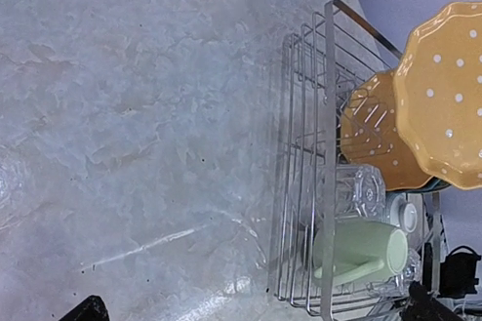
If one sentence says the mug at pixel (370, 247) is not left of centre and another says the mug is not right of centre, which sentence is correct, the second or the first? The first
If the camera swivels sideways, in which direction, right or left, is the yellow plate at pixel (467, 124) lost before it is ever centred? Left
